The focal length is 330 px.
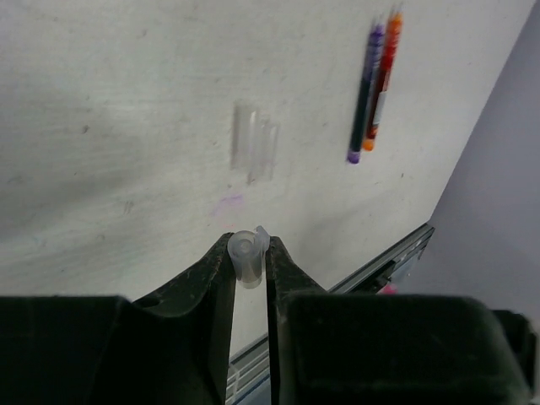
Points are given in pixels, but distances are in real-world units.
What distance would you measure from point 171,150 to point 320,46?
0.119 meters

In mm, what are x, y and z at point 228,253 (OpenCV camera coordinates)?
(-13, 17, 121)

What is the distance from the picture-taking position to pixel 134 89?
0.141 meters

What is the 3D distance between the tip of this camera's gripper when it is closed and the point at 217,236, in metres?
0.082

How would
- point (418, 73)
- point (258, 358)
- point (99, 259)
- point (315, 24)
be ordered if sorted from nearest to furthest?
1. point (99, 259)
2. point (315, 24)
3. point (418, 73)
4. point (258, 358)

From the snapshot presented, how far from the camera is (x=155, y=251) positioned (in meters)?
0.193

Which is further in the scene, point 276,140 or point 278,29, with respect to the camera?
point 276,140

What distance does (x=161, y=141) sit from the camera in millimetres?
162

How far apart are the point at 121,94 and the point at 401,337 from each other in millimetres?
142

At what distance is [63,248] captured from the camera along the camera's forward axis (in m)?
0.152

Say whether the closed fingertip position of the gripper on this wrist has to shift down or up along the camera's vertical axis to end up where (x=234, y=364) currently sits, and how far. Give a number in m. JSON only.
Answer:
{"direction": "down", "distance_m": 0.162}

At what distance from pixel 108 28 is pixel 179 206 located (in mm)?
95

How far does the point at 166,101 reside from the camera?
6.08 inches

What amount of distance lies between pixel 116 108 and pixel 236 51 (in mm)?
68

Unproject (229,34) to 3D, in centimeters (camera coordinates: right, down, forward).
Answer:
(-1.7, -8.4, 16.1)

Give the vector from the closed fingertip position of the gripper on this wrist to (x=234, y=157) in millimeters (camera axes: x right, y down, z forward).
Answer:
(-13, -46, 54)

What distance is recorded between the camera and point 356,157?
0.303 metres

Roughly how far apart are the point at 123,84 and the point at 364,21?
0.586 ft

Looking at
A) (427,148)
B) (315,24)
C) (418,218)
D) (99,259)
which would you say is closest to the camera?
(99,259)

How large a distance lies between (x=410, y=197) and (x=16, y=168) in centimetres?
51.2

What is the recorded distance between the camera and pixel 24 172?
126 mm

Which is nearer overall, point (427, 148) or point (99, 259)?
point (99, 259)

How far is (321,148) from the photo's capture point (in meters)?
0.268

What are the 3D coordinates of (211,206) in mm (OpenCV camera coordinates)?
(-33, 0, 209)

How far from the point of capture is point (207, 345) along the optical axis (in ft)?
0.240

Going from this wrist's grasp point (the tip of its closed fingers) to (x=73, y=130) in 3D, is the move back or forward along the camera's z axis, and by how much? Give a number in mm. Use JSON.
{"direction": "back", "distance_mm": 18}
